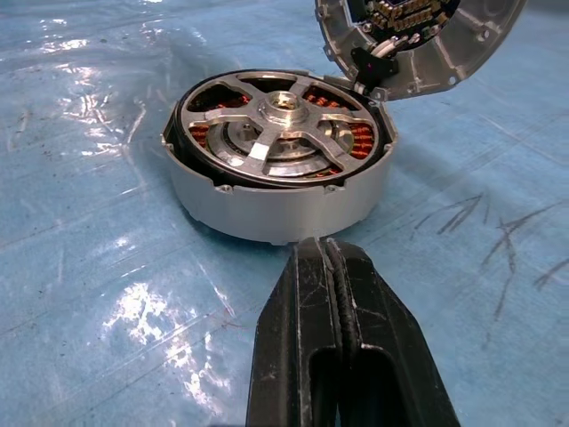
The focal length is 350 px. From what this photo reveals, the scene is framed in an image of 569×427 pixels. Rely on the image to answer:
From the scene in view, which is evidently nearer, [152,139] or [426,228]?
[426,228]

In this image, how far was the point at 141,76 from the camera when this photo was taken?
250 mm

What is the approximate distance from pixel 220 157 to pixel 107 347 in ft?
0.237

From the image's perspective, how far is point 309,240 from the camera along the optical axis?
0.093m

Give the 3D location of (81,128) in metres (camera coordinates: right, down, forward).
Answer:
(-0.114, -0.049, 0.201)

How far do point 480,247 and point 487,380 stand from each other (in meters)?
0.053

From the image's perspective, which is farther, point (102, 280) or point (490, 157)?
point (490, 157)

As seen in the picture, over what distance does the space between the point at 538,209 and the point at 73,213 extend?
0.664 ft

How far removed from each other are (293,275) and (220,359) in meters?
0.049

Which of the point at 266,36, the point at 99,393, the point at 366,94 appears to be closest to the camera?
the point at 99,393

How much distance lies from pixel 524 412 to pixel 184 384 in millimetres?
96

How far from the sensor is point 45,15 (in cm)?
36.6

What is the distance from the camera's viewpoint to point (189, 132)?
13.2 centimetres

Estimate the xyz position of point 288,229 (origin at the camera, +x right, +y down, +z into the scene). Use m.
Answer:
(0.003, 0.005, 0.121)

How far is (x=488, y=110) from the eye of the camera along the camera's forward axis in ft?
0.689

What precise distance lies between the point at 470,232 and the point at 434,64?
2.67 inches

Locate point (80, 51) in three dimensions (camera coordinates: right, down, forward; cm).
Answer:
(-16.5, -13.5, 28.8)

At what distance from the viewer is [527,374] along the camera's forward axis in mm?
103

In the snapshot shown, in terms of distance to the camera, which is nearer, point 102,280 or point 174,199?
point 102,280

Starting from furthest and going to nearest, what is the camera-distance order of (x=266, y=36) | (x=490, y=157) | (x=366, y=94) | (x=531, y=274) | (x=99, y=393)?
(x=266, y=36)
(x=490, y=157)
(x=366, y=94)
(x=531, y=274)
(x=99, y=393)

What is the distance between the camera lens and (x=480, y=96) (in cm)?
22.2

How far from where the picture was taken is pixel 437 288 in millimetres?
124

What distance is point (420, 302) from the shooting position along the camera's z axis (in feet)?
0.394
